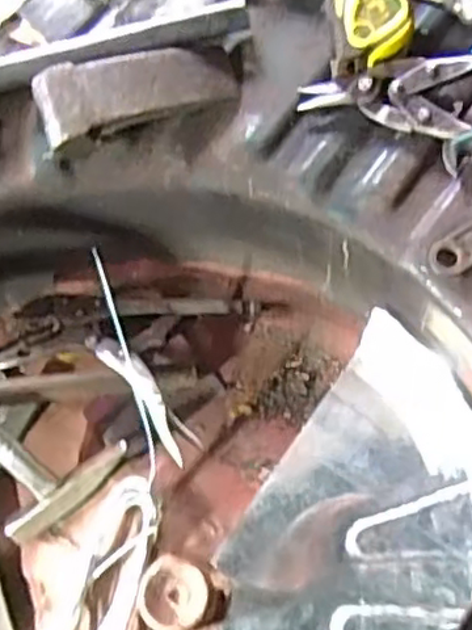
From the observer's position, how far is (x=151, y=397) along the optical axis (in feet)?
2.178

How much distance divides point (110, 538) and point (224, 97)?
37.4 centimetres

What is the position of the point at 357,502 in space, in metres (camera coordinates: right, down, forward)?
(0.102, 0.157, 0.653)

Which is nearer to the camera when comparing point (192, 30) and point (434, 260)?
point (434, 260)

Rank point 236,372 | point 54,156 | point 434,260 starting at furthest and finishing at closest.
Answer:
point 236,372 > point 54,156 > point 434,260

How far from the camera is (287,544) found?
0.646 meters

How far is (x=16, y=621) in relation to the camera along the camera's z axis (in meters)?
0.674

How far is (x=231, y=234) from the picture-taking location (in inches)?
28.53

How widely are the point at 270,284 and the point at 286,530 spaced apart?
0.755 ft

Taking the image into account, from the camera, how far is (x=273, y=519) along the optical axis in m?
0.651

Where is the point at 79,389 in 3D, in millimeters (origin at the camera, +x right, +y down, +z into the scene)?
(-133, 64, 686)

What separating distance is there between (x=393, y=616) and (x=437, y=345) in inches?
8.76

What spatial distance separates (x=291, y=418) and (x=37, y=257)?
27.5 cm

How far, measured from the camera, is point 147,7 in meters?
0.681

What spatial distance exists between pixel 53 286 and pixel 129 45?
0.239m

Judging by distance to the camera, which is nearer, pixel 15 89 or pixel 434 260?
pixel 434 260

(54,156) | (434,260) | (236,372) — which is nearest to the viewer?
(434,260)

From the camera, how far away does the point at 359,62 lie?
63.2 cm

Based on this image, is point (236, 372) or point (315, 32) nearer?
point (315, 32)

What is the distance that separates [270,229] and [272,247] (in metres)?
0.037

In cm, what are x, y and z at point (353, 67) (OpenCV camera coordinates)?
(9.4, -19.6, 63.4)

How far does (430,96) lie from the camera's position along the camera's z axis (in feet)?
2.067

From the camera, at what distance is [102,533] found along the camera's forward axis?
66.0 centimetres
